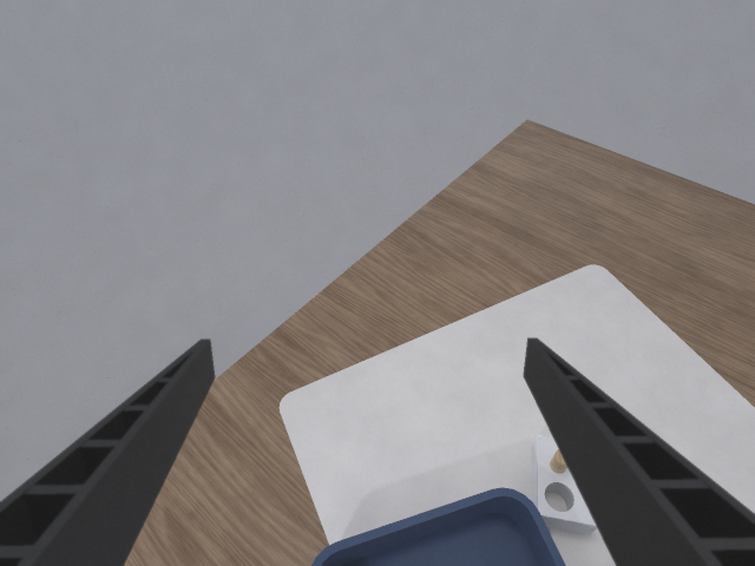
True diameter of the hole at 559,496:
1 inch
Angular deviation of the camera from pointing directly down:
41°
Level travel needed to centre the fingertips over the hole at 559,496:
6 inches
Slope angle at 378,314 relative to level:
0°
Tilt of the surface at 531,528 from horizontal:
89°
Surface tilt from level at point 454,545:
0°
